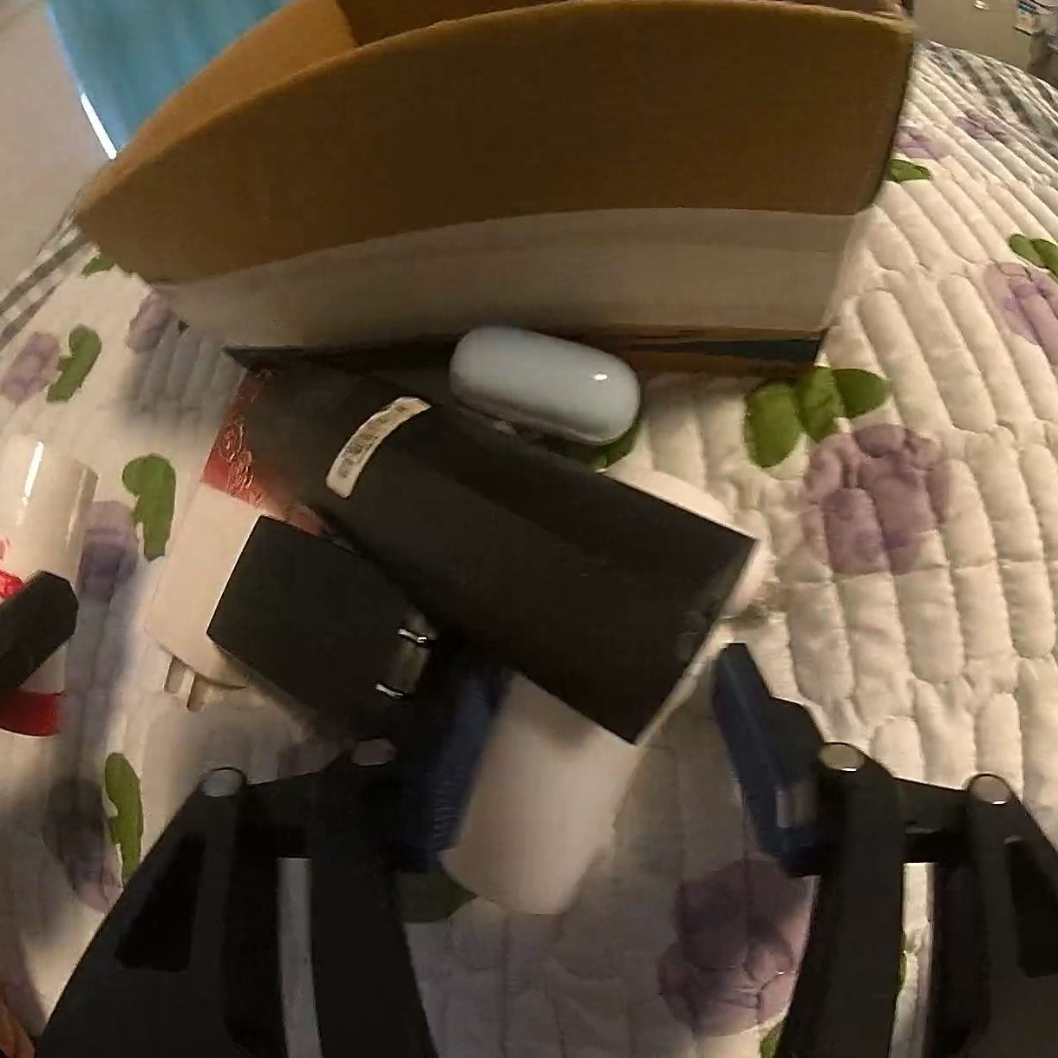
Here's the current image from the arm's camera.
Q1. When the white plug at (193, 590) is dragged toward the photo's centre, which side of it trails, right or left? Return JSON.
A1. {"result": "left"}

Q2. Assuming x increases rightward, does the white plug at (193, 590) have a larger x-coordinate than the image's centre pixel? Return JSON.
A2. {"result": "no"}

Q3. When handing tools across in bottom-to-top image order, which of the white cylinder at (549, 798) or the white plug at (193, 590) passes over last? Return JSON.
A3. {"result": "the white plug"}

